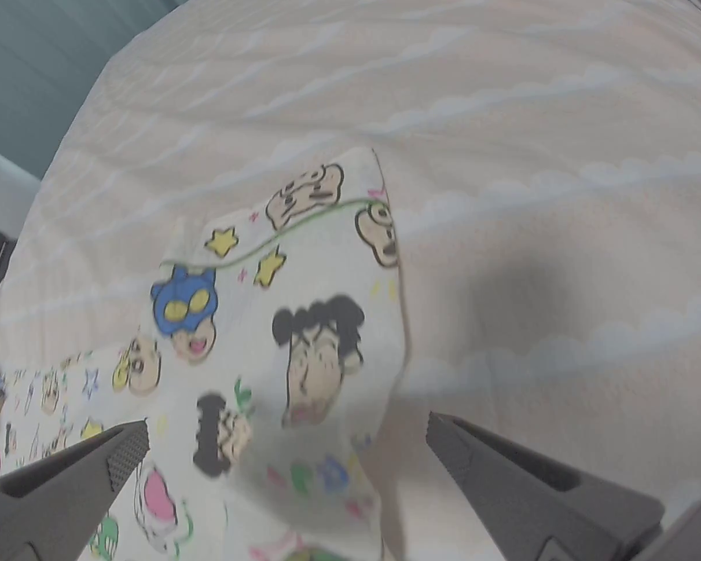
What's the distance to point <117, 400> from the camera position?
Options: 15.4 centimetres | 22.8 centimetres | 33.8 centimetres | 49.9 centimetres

15.4 centimetres

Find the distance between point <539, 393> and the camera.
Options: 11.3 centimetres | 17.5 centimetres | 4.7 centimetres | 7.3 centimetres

11.3 centimetres

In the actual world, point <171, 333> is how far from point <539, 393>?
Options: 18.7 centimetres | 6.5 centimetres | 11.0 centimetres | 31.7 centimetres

18.7 centimetres

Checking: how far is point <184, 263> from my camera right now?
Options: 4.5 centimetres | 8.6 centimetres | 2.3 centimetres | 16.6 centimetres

16.6 centimetres

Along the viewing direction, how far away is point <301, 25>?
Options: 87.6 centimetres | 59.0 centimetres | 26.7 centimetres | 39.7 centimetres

26.7 centimetres

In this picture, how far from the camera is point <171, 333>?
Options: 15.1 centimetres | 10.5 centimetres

15.1 centimetres

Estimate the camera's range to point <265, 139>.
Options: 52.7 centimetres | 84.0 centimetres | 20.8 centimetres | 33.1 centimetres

20.8 centimetres

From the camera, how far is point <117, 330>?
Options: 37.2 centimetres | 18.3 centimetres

18.3 centimetres

